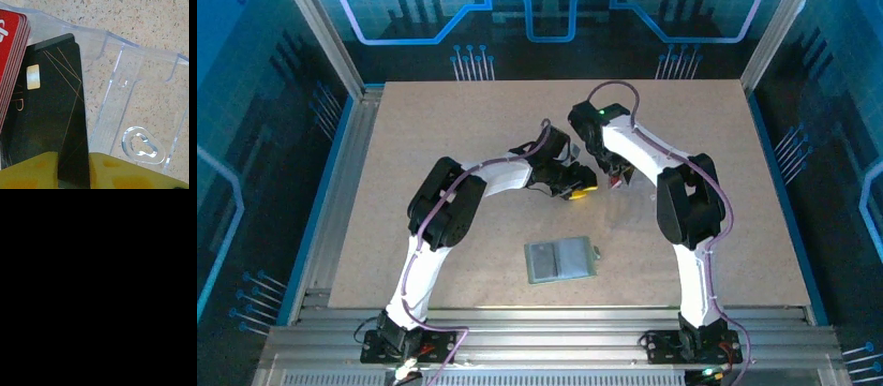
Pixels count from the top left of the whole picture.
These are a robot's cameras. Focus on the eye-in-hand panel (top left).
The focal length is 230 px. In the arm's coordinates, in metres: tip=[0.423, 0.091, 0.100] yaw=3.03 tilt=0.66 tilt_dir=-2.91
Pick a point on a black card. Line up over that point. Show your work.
Black card: at (49, 110)
Going straight down, the gripper lands at: (73, 163)
Offset right in the picture: about -0.002 m
Offset up in the picture: about 0.019 m
Picture right, in the arm's axes = (cos(yaw), sin(yaw)) = (cos(3.03), sin(3.03)) = (-0.994, 0.111)
Picture up, in the arm's axes = (-sin(yaw), cos(yaw)) = (-0.111, -0.994)
Move = offset right * picture right + offset up * picture up = -0.002 * (-0.994, 0.111) + 0.019 * (-0.111, -0.994) = (0.000, -0.019) m
Target = tip + move = (0.423, 0.091) + (0.000, -0.019) = (0.423, 0.072) m
Length of the move = sqrt(0.000^2 + (-0.019)^2) = 0.019 m
Lined up before moving (within 0.02 m)? 0.019 < 0.02, so yes
